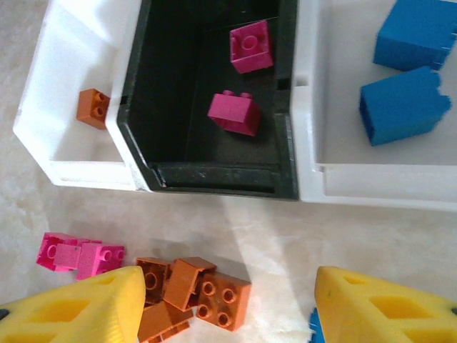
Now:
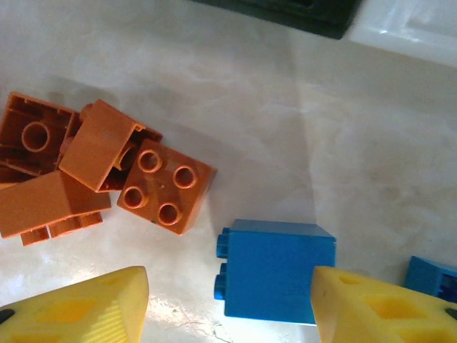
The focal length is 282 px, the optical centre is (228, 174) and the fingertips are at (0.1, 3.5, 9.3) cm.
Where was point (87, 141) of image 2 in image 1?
[175, 282]
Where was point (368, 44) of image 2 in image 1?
[312, 202]
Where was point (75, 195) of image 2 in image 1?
[172, 314]
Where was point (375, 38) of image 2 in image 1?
[314, 200]
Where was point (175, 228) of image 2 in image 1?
[229, 328]
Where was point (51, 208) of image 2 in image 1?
[161, 323]
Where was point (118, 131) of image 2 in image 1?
[190, 274]
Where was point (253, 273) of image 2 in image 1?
out of view
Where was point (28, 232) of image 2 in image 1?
[151, 339]
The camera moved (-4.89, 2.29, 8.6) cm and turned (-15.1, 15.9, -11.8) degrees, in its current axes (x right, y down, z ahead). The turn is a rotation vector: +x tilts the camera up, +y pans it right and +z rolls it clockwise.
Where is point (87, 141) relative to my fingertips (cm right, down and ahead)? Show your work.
In image 1: (175, 282)
Lens distortion: small
Corrected for the turn = (175, 282) rotated by (15.1, -15.9, 11.8) degrees = (78, 188)
Disparity in y = 188 - 141 = 47 px
Pixels from centre = 188 - 174 = 14 px
Depth = (focal length * move down - pixels from centre * move ahead) / disparity = (282 * 2.29 - 14 * 8.6) / 47 = (645.78 - 120.4) / 47 = 525.38 / 47 = 11.2 cm
Right of the camera = (x - centre x) * depth / focal length = (87 - 228) * 11.2 / 282 = -5.6 cm
Down from the camera = (y - centre y) * depth / focal length = (141 - 174) * 11.2 / 282 = -1.3 cm
From the fingertips = (right, down, depth) - fingertips = (-5.6, -1.3, 11.2) - (0.1, 3.5, 9.3) = (-5.7, -4.8, 1.9) cm
Between the fingers? no
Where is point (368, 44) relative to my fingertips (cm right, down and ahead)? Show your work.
In image 1: (312, 202)
Lens distortion: small
Corrected for the turn = (312, 202) rotated by (15.1, -15.9, 11.8) degrees = (232, 136)
Disparity in x = 232 - 368 = -136 px
Pixels from centre = 232 - 228 = 4 px
Depth = (focal length * move right - pixels from centre * move ahead) / disparity = (282 * (-4.89) - 4 * 8.6) / (-136) = (-1378.98 - 34.4) / (-136) = -1413.38 / (-136) = 10.4 cm
Right of the camera = (x - centre x) * depth / focal length = (368 - 228) * 10.4 / 282 = 5.2 cm
Down from the camera = (y - centre y) * depth / focal length = (44 - 174) * 10.4 / 282 = -4.8 cm
From the fingertips = (right, down, depth) - fingertips = (5.2, -4.8, 10.4) - (0.1, 3.5, 9.3) = (5.1, -8.3, 1.1) cm
Between the fingers? no
